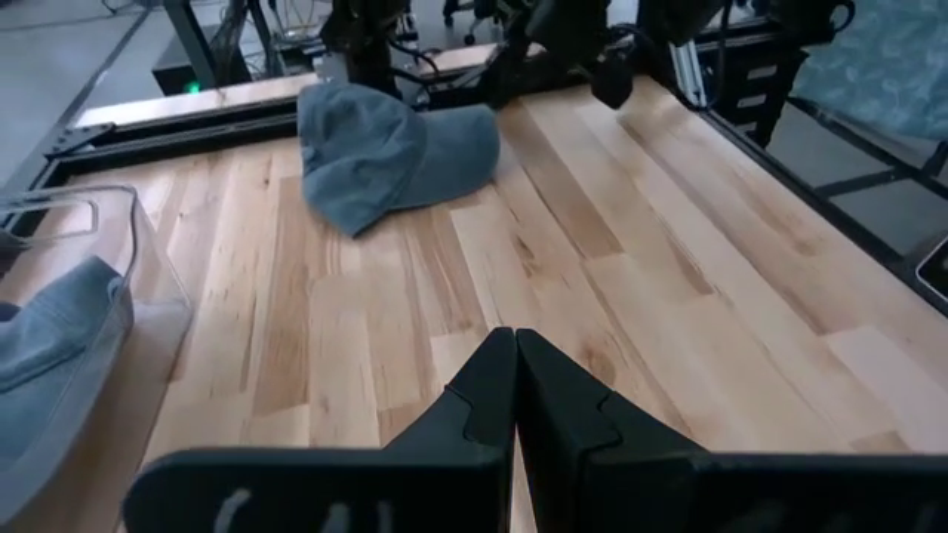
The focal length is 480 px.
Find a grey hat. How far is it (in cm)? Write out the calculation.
Position in the image: (393, 157)
Opposite edges: (302, 159), (496, 159)
Size in pixels = 496 - 302 = 194 px
Real size ~ 19.2 cm
Distance = focal length * real size / size in pixels = 480 * 19.2 / 194 = 47.5 cm
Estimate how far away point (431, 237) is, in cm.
44.3
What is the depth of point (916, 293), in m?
0.357
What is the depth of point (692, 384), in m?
0.318
